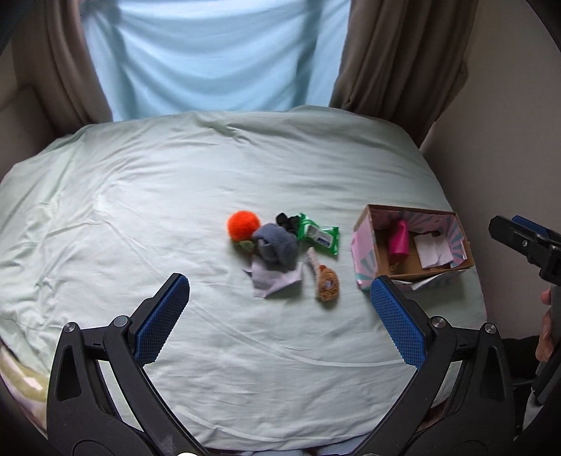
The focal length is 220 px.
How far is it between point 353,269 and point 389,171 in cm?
39.8

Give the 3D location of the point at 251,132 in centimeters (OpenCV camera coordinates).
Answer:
(-9.9, -28.5, 69.5)

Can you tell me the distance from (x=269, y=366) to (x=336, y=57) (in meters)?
1.173

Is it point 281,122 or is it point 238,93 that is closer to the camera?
point 281,122

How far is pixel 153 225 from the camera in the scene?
488 millimetres

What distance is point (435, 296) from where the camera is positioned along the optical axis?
1.429ft

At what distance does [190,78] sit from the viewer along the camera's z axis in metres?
0.822

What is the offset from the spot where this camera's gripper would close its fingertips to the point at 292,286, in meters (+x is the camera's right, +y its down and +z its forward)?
(0.027, 0.118, 0.318)

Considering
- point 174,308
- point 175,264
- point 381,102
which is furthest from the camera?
point 381,102

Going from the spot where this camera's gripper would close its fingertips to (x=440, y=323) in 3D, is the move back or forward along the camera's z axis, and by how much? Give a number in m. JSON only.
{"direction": "back", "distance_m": 0.070}

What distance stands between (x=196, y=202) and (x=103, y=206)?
1.053 ft

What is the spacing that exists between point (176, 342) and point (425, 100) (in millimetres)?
1304

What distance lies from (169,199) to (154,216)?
0.064m

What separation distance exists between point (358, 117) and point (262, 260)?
675mm

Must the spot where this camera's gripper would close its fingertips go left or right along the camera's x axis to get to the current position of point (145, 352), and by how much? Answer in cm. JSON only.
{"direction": "left", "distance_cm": 5.2}

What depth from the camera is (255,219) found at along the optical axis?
46.7 centimetres

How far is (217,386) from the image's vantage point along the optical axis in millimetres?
307

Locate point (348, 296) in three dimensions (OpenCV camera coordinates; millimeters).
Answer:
(152, 180, 443)

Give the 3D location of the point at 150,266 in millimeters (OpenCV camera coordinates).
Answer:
(-304, 118, 429)

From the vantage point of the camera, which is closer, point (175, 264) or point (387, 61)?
point (175, 264)

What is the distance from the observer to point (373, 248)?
40.5 centimetres

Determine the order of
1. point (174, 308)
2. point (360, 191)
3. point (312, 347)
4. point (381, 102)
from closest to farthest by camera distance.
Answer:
1. point (174, 308)
2. point (312, 347)
3. point (360, 191)
4. point (381, 102)

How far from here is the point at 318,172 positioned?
0.636m

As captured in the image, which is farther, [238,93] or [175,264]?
[238,93]

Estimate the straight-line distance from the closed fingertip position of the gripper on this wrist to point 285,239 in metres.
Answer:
0.306

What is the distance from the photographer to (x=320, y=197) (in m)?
0.588

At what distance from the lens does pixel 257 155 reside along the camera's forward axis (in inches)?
25.80
